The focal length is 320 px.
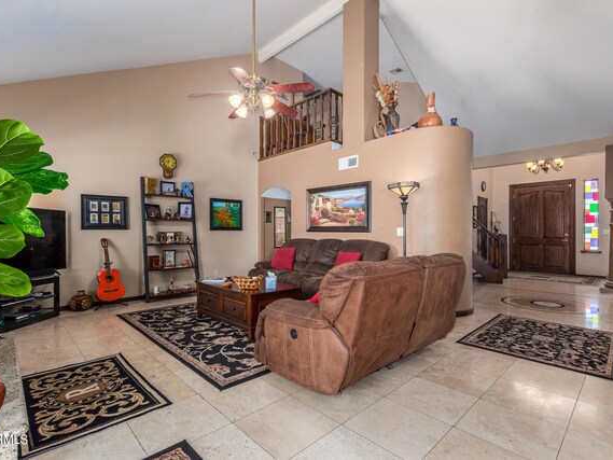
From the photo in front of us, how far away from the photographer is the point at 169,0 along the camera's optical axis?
3835mm

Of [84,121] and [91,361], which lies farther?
[84,121]

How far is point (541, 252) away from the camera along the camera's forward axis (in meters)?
8.87

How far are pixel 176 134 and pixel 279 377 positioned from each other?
4709mm

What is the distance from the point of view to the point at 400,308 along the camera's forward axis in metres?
2.31

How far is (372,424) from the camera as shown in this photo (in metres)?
1.98

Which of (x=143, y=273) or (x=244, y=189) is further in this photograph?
(x=244, y=189)

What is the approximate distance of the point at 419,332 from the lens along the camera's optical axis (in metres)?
2.73

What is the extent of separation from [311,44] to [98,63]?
3.99 meters

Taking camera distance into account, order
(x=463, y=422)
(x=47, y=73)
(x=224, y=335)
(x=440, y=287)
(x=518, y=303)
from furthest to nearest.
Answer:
1. (x=518, y=303)
2. (x=47, y=73)
3. (x=224, y=335)
4. (x=440, y=287)
5. (x=463, y=422)

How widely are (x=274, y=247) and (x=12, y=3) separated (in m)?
5.53

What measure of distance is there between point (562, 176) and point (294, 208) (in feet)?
23.9

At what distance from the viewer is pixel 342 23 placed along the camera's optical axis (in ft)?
19.2

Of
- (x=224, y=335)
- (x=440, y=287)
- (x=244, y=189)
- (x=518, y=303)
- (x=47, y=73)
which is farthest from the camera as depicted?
(x=244, y=189)

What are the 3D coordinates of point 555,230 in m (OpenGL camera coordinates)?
(6.50, 0.00, -8.66)

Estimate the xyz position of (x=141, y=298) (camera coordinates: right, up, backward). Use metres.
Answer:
(-2.76, -1.15, -5.32)

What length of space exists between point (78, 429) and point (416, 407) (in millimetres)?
2105

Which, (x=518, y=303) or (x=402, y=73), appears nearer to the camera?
(x=518, y=303)

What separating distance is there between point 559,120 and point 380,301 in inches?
231

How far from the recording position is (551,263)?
8693mm

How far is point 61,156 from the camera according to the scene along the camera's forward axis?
4524 mm

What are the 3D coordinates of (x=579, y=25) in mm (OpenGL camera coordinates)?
(3374, 2539, -4108)

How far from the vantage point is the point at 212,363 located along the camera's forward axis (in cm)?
281
